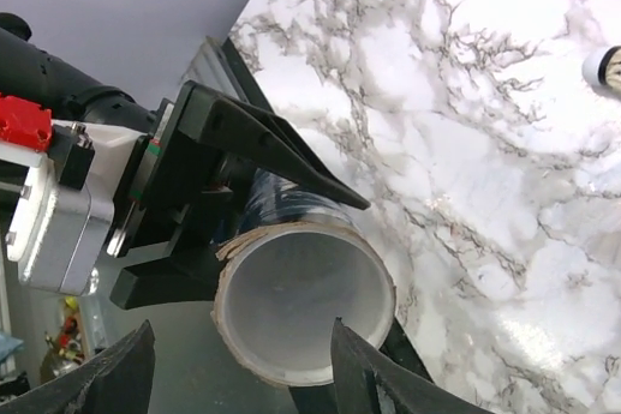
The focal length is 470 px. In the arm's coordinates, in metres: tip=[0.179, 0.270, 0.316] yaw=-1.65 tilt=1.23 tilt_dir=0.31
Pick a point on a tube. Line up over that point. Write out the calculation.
Tube: at (302, 270)
Where the gripper would land: (546, 343)
Gap right in the image ≈ -0.011 m
Gap up in the image ≈ 0.026 m
Image right, in the arm's axes = (cos(yaw), sin(yaw)) = (cos(-1.65), sin(-1.65)) = (-0.079, -0.997)
Image up, in the arm's axes = (-sin(yaw), cos(yaw)) = (0.997, -0.079)
Move = gap right × image right + gap up × image up = -0.011 × (-0.079, -0.997) + 0.026 × (0.997, -0.079) = (0.027, 0.009) m
New position = tip + move = (0.179, 0.270) + (0.027, 0.009) = (0.206, 0.279) m
Distance to move = √(0.027² + 0.009²) = 0.028 m
Lined up before moving (within 0.02 m)? 0.028 ≥ 0.02, so no
